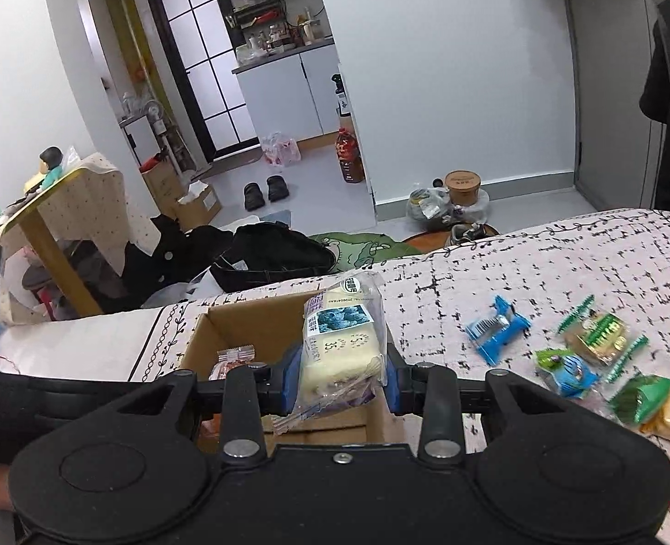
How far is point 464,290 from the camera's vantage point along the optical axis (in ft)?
1.137

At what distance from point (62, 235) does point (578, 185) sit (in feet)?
6.977

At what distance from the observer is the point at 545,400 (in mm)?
69

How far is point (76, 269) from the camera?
1.179m

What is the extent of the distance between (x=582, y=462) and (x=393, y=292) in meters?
0.347

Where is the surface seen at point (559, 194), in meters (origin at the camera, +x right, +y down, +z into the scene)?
(0.964, -0.334, 1.219)

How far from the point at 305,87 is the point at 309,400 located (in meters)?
2.440

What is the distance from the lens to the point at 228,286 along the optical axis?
3.375 feet

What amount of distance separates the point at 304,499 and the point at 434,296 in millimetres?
336

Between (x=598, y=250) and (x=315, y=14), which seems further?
(x=315, y=14)

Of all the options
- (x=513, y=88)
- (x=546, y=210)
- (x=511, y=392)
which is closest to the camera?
(x=511, y=392)

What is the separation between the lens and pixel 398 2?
89.6 cm

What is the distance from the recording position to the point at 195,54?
238.1 centimetres

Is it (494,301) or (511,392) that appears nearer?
(511,392)

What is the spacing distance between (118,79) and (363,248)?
8.828 ft

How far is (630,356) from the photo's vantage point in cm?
21.2

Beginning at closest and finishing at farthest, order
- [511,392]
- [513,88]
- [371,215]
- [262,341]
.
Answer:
[511,392]
[262,341]
[513,88]
[371,215]

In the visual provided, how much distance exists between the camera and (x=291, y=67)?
6.760 feet

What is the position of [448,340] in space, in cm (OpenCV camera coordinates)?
(10.9, 6.6, 31.4)

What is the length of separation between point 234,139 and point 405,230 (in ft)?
7.437

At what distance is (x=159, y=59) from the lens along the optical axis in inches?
92.24

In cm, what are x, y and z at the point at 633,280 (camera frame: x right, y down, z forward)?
(32.6, 1.1, 26.8)

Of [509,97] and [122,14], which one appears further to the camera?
[122,14]
